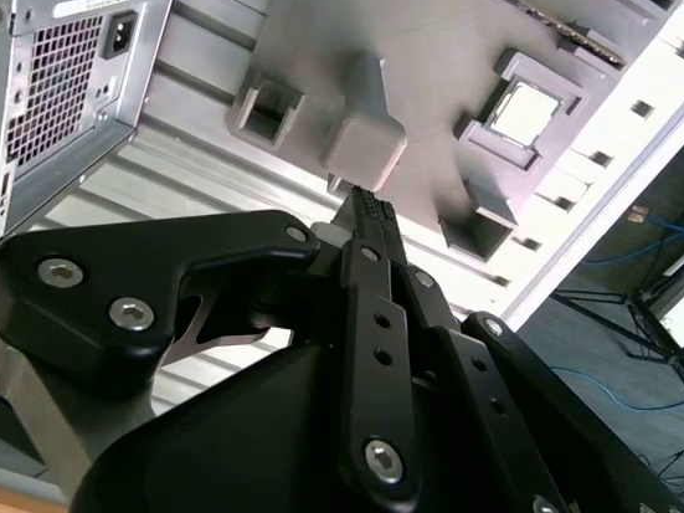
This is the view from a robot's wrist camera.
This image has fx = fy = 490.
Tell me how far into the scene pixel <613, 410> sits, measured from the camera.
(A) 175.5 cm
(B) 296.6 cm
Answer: A
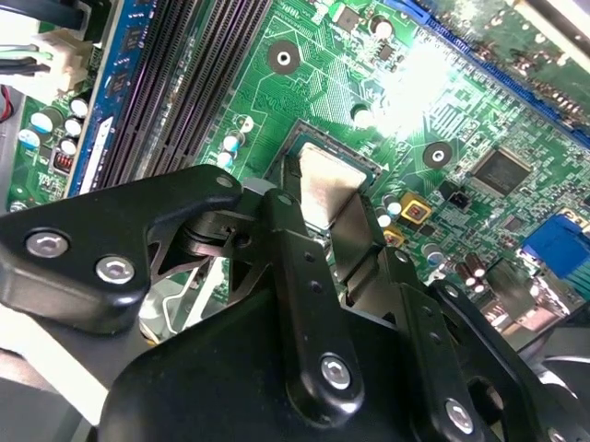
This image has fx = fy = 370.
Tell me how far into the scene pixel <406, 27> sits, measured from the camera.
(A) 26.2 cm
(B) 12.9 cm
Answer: B
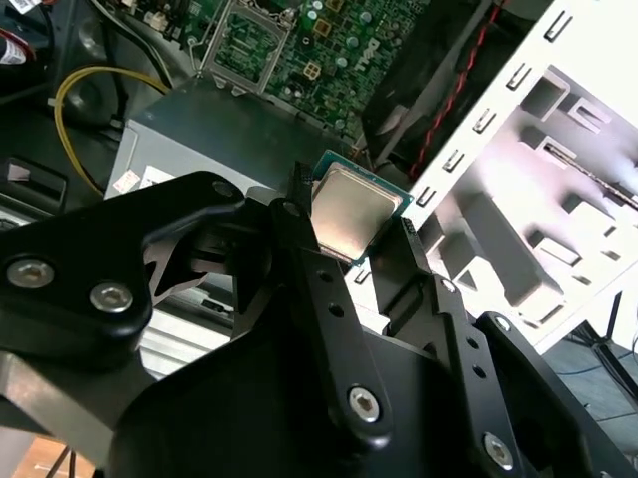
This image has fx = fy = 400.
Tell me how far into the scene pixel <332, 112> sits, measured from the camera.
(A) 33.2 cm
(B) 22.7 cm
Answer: A
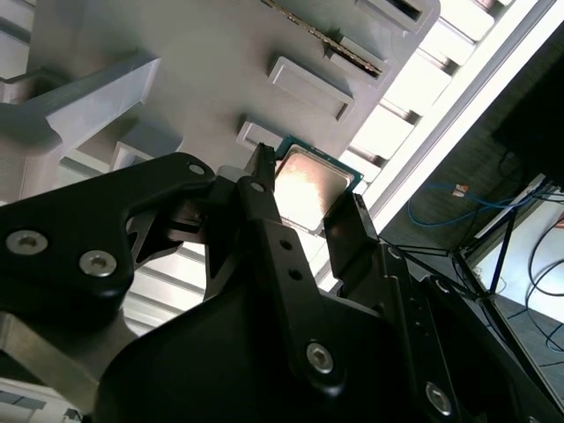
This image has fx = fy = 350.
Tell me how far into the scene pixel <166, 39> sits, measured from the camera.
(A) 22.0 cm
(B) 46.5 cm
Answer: A
